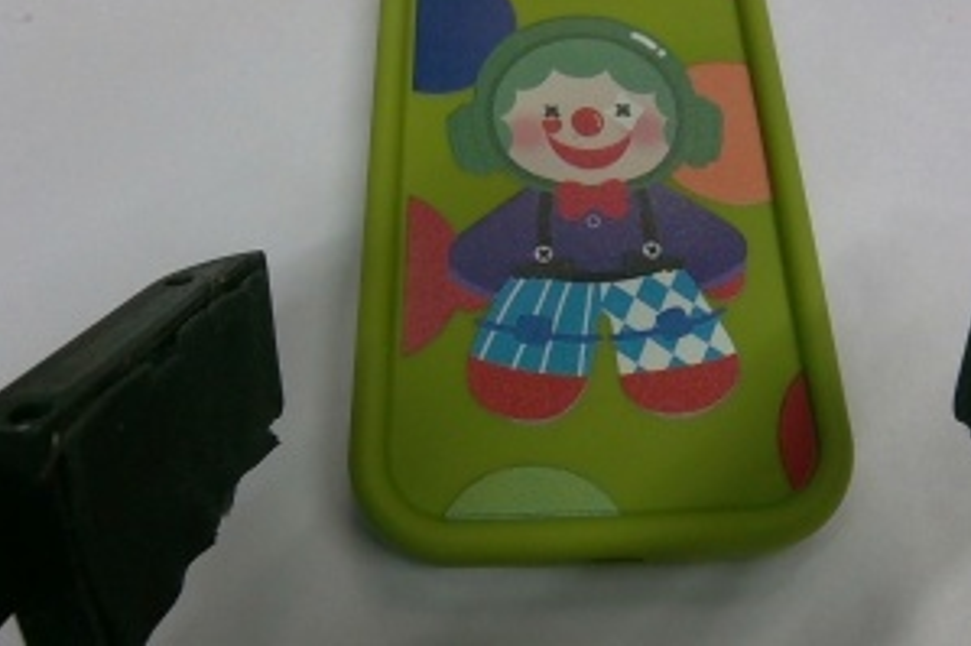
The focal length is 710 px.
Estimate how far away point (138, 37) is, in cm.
14.5
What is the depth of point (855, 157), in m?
0.139
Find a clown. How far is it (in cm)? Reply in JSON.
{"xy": [589, 118], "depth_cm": 12.7}
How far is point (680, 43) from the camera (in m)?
0.134
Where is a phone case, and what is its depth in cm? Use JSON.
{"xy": [602, 420], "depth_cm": 10.8}
